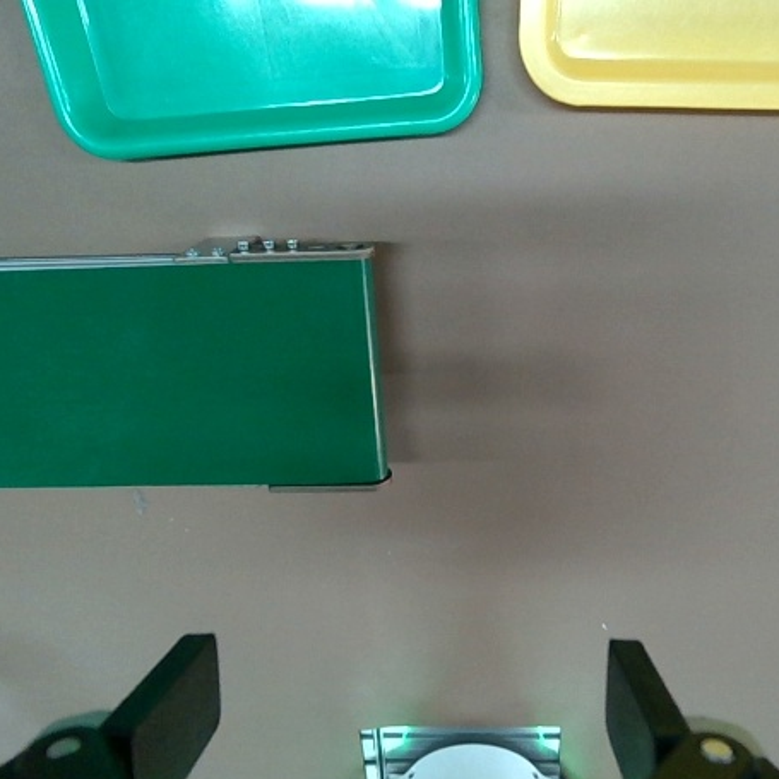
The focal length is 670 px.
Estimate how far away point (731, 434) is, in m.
0.50
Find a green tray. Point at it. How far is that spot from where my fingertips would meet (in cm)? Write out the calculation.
Where the fingertips would meet: pixel (419, 655), depth ≈ 16.4 cm
Green tray: pixel (153, 77), depth ≈ 40.1 cm
Ahead = object depth - fingertip depth = 40.1 - 16.4 = 23.7 cm
Right of the fingertips ≈ -17.8 cm
Down from the fingertips ≈ -26.5 cm
Total distance = sqrt(ahead^2 + right^2 + down^2) = sqrt(23.7^2 + (-17.8)^2 + (-26.5)^2) = 39.8 cm
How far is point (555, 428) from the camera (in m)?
0.50
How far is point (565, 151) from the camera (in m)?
0.42
